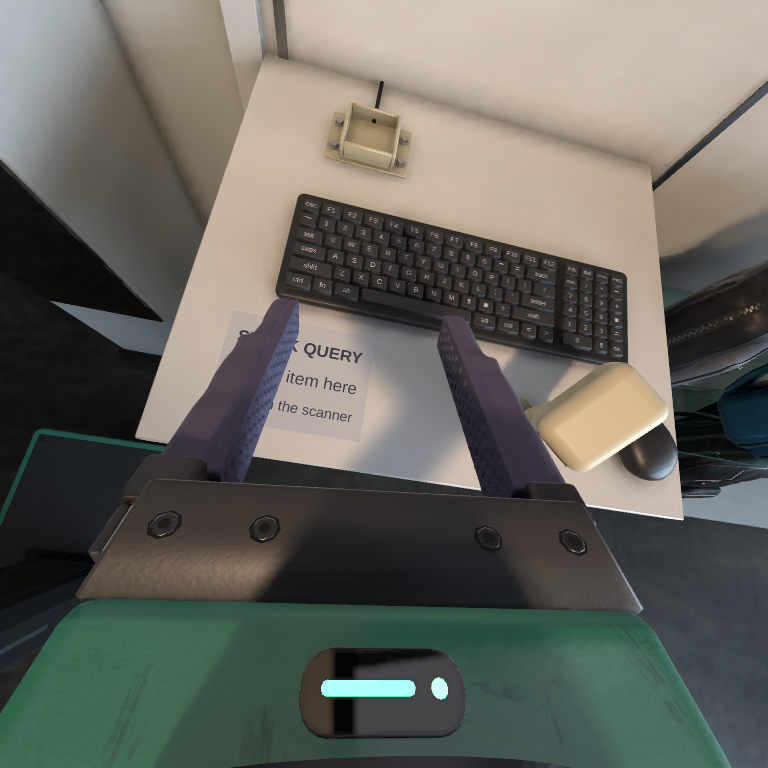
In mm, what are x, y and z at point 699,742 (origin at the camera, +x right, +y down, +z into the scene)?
(36, 41, 40)

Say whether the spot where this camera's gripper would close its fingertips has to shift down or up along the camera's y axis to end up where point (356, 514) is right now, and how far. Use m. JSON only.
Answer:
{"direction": "down", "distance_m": 0.051}

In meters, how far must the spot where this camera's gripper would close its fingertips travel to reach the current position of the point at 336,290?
0.238

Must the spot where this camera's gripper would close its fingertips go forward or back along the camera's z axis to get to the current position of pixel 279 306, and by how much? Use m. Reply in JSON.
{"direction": "back", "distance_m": 0.018}

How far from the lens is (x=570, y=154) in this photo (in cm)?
53.5

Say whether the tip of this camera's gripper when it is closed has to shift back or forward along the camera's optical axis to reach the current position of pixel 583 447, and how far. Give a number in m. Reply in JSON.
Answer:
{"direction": "forward", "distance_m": 0.101}

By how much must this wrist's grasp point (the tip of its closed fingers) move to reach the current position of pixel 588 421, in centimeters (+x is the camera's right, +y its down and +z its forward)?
(16.2, 5.7, 9.9)

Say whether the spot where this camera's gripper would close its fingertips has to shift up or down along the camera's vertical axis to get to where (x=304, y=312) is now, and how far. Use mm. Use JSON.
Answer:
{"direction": "up", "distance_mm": 52}

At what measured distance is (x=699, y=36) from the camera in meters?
0.407

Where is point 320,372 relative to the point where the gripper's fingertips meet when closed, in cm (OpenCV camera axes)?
(-6.3, 1.6, 21.5)

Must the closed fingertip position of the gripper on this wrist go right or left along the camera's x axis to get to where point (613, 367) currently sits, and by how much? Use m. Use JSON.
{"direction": "right", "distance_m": 0.180}

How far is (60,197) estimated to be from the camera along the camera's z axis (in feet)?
1.599

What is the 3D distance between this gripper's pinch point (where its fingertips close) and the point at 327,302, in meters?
0.239

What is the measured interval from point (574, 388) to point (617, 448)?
54 millimetres

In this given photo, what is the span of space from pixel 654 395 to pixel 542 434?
3.22 inches

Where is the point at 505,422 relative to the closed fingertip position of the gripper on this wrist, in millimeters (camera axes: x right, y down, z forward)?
(42, 40, -65)

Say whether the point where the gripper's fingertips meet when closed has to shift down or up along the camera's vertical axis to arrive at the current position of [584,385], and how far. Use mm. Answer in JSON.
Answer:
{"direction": "down", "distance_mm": 30}

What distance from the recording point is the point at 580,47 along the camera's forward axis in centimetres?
43.1

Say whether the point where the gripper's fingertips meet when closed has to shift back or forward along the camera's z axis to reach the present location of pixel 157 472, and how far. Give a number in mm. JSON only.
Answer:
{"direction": "back", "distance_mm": 95}

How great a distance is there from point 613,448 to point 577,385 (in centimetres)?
5.4
